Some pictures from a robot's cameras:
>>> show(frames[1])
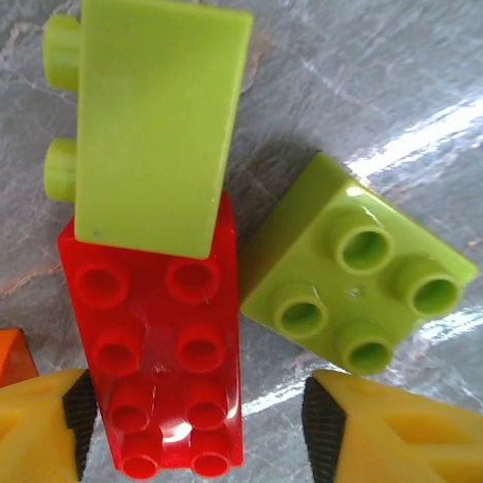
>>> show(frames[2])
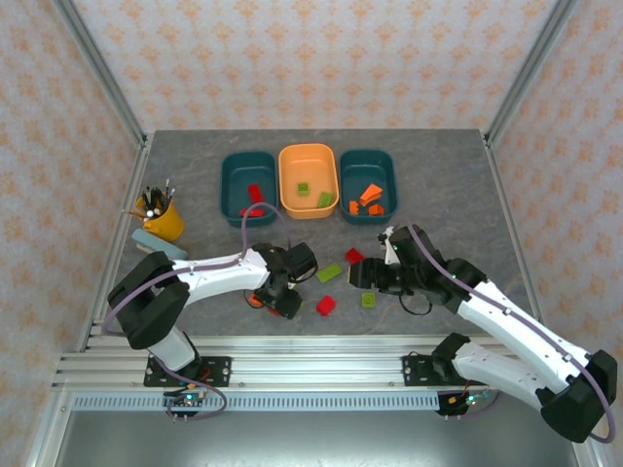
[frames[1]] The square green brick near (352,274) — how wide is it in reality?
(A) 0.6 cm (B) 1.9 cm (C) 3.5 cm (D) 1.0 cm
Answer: (C) 3.5 cm
